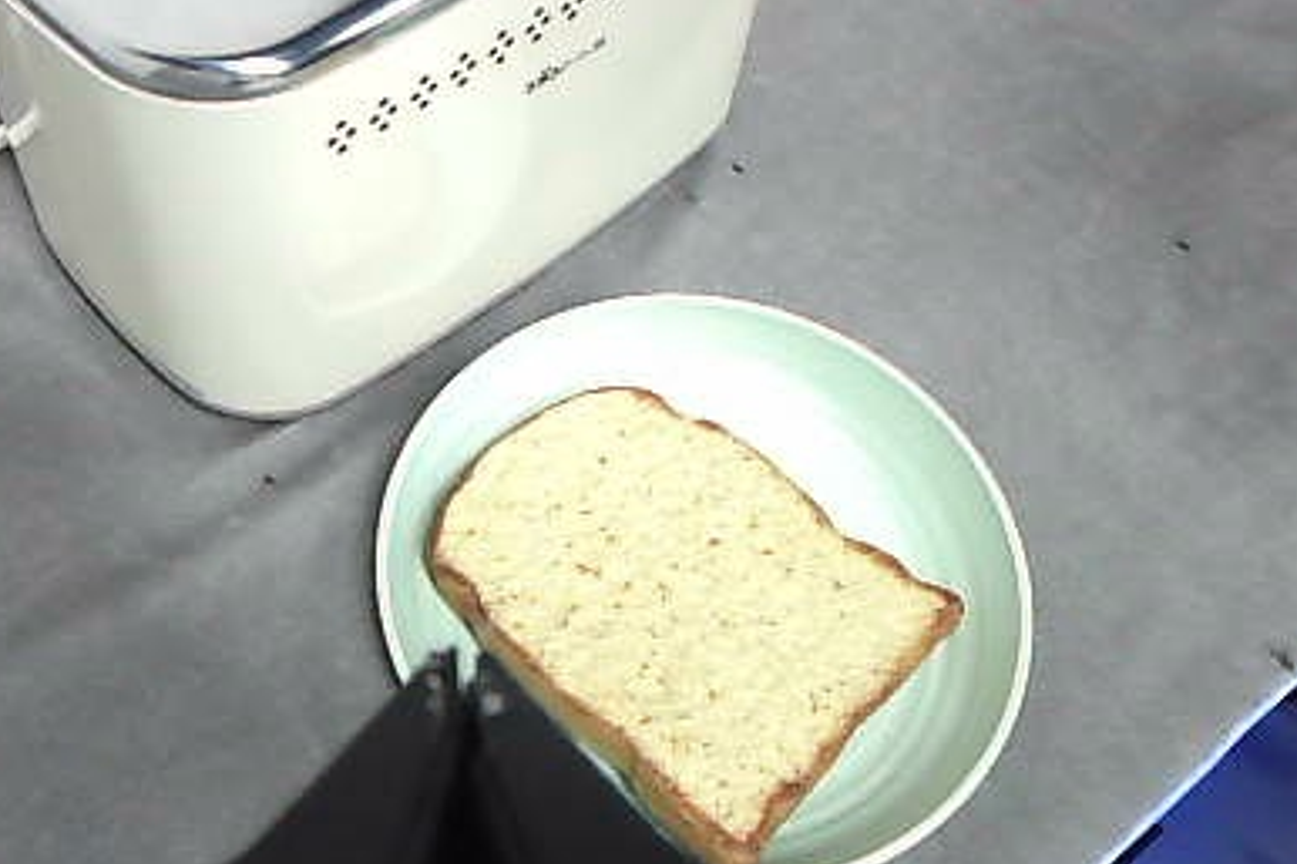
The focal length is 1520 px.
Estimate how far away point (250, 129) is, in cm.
37.9
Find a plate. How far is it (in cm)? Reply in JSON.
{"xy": [798, 391], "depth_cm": 52.8}
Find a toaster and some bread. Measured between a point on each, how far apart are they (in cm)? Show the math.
Toaster: pixel (327, 75), depth ≈ 37.4 cm
Bread: pixel (619, 546), depth ≈ 48.2 cm
Offset across the image ≈ 15.1 cm
Depth offset = 48.2 - 37.4 = 10.8 cm
Straight-line distance = sqrt(offset across the image^2 + depth offset^2) = sqrt(15.1^2 + 10.8^2) = 18.6 cm
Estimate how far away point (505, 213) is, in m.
0.490
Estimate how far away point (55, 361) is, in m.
0.541
